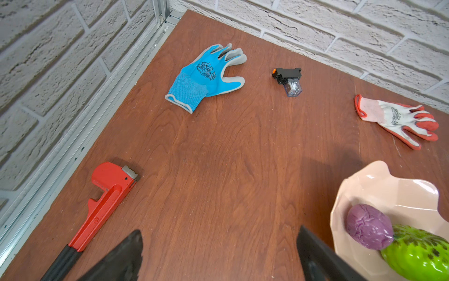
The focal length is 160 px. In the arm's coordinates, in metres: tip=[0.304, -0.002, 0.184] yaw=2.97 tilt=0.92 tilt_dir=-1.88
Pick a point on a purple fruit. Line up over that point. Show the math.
Purple fruit: pixel (368, 226)
Spot straight below the gripper: (202, 226)
Offset right in the image ≈ 0.251 m
Offset up in the image ≈ -0.001 m
Image right, in the arm's axes = (cos(yaw), sin(yaw)) = (cos(2.97), sin(2.97)) = (-0.985, 0.171)
Image up, in the arm's axes = (-sin(yaw), cos(yaw)) = (-0.171, -0.985)
Move = offset right * image right + offset up * image up = 0.251 * (-0.985, 0.171) + (-0.001) * (-0.171, -0.985) = (-0.247, 0.044) m
Target = tip + move = (0.304, -0.002) + (-0.247, 0.044) = (0.057, 0.042) m
Length of the move = sqrt((-0.247)^2 + 0.044^2) = 0.251 m
Lined up before the move (within 0.02 m)? 0.251 >= 0.02, so no
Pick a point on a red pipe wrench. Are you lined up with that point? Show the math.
Red pipe wrench: pixel (107, 194)
Spot straight below the gripper: (202, 226)
Offset right in the image ≈ -0.143 m
Offset up in the image ≈ 0.040 m
Image right, in the arm's axes = (cos(yaw), sin(yaw)) = (cos(2.97), sin(2.97)) = (-0.985, 0.171)
Image up, in the arm's axes = (-sin(yaw), cos(yaw)) = (-0.171, -0.985)
Move = offset right * image right + offset up * image up = -0.143 * (-0.985, 0.171) + 0.040 * (-0.171, -0.985) = (0.134, -0.064) m
Target = tip + move = (0.304, -0.002) + (0.134, -0.064) = (0.438, -0.066) m
Length of the move = sqrt(0.134^2 + (-0.064)^2) = 0.148 m
Lined up (within 0.02 m)? 0.148 >= 0.02, so no
